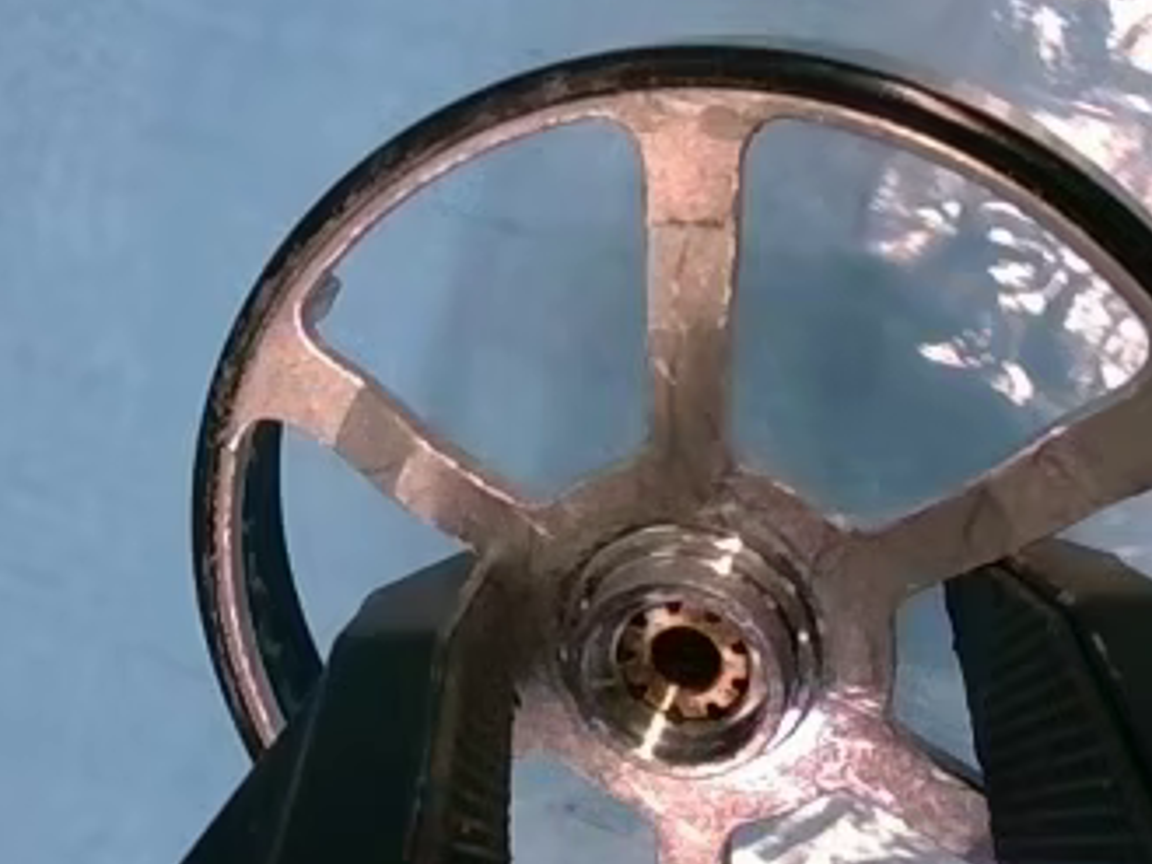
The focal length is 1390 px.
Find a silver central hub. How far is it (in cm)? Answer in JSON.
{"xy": [688, 627], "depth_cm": 10.0}
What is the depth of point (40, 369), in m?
0.20
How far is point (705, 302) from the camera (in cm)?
9.5
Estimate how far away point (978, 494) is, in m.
0.10
